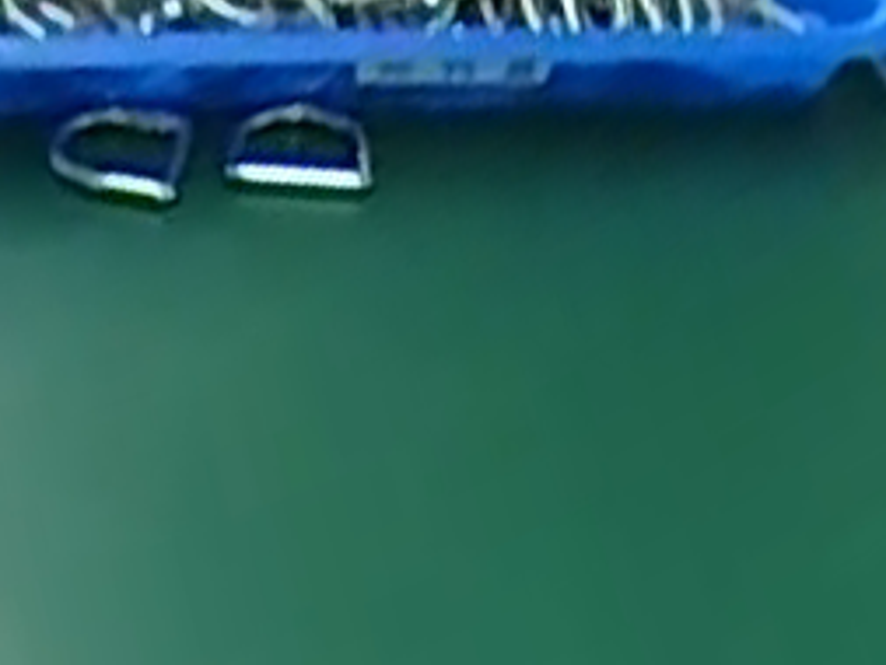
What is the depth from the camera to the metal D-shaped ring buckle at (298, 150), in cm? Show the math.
Edge pixels: (227, 147), (371, 157)
Actual span parallel to the image plane ≈ 3.3 cm
Span in pixels = √((371 − 227)² + (157 − 147)²) = 144 px
Focal length ≈ 2340 px
Depth = focal length × actual span / span in pixels = 2340 × 3.3 / 144 = 53.6 cm
